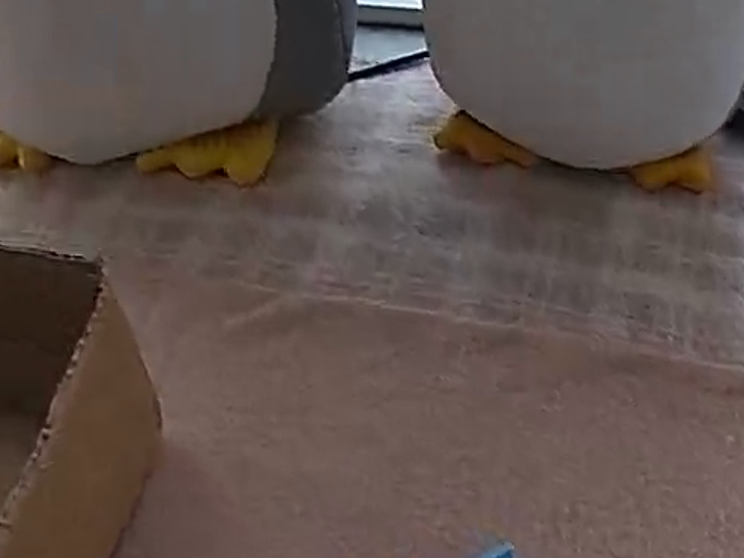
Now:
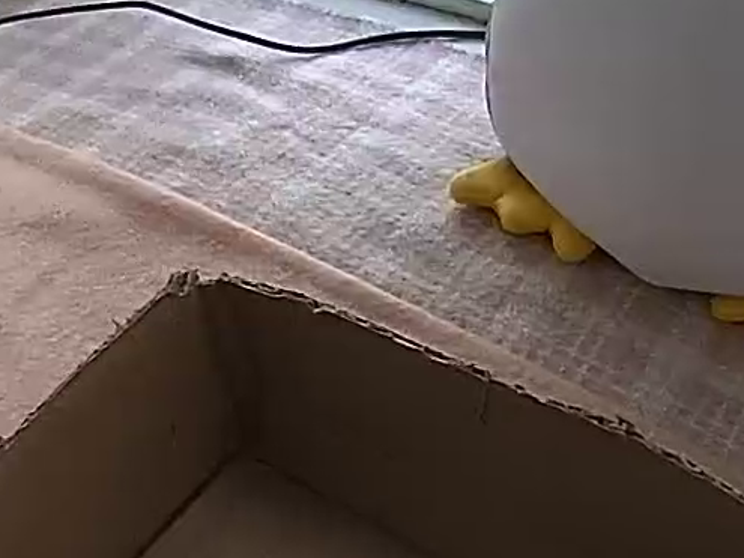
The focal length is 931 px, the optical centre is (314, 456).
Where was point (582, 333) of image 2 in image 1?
[36, 216]
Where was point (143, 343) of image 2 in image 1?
out of view
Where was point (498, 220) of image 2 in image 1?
out of view
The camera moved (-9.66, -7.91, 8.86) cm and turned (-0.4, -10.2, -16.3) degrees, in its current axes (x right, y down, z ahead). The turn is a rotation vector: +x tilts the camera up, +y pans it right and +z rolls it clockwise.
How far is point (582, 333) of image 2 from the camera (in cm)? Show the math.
In image 1: (36, 216)
Lens distortion: too large to triangulate
Estimated depth ≈ 27.0 cm
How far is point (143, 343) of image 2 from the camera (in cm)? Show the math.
In image 1: out of view, so can't triangulate
Estimated depth ≈ 20.0 cm
